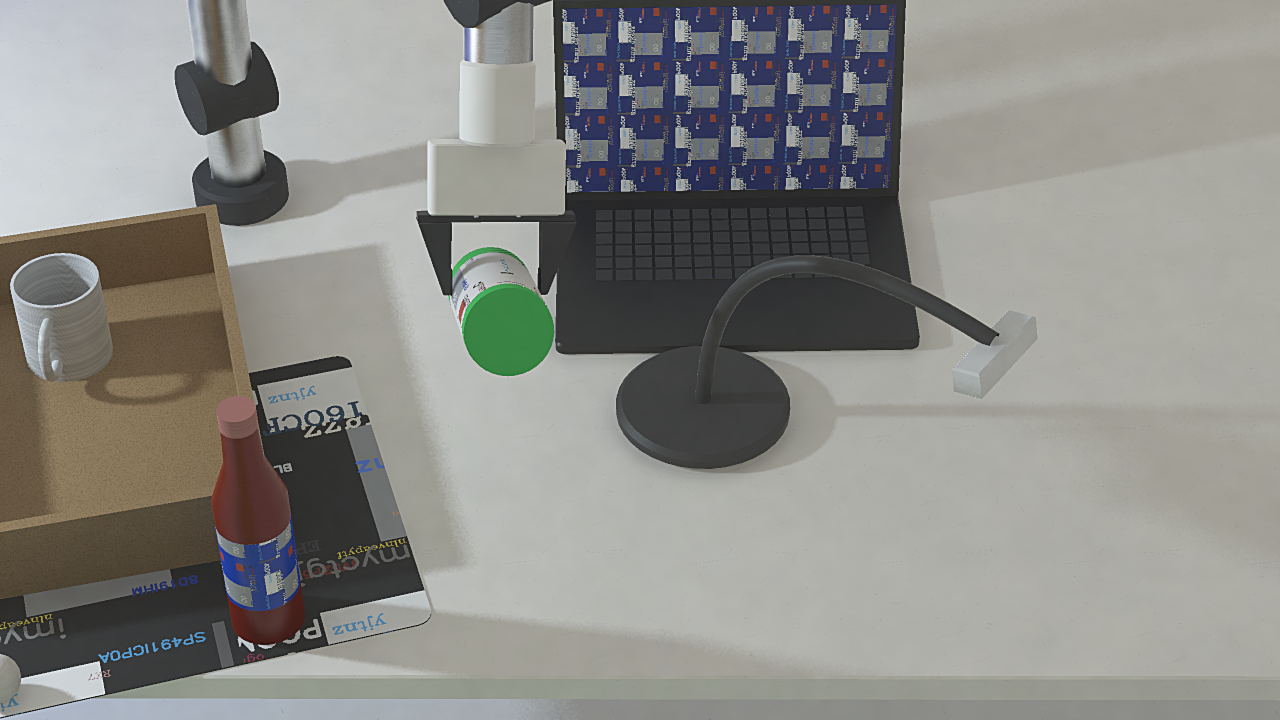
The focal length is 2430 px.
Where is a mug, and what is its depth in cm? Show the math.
Pixel: (62, 317)
Opposite edges: (48, 255), (76, 379)
Span in pixels = √((76 - 48)² + (379 - 255)²) = 127 px
Physical span ≈ 11.7 cm
Depth = focal length · physical span / span in pixels = 2430 · 11.7 / 127 = 223.9 cm
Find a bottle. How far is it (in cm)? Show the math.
Pixel: (500, 312)
Opposite edges: (459, 327), (540, 295)
Span in pixels = √((540 - 459)² + (327 - 295)²) = 87 px
Physical span ≈ 6.6 cm
Depth = focal length · physical span / span in pixels = 2430 · 6.6 / 87 = 184.3 cm
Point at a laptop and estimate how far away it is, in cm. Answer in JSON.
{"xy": [729, 171], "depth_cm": 240.7}
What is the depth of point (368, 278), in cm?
234.6
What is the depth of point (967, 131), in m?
2.52
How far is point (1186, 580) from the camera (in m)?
2.03
